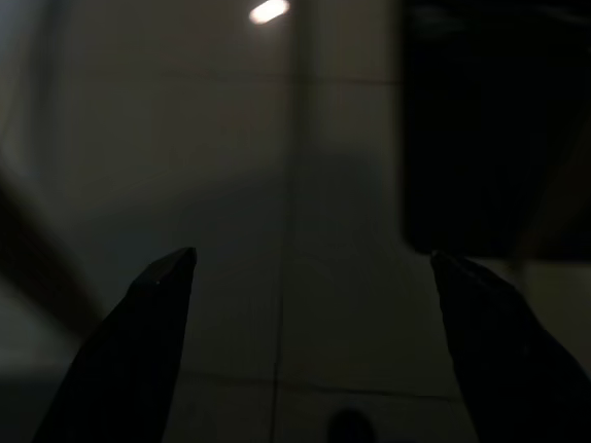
Point to a pale tiled floor. Write NOT_FOUND for anything that's not in the picture.

(262, 174)

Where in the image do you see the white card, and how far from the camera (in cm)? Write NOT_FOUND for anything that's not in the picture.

NOT_FOUND

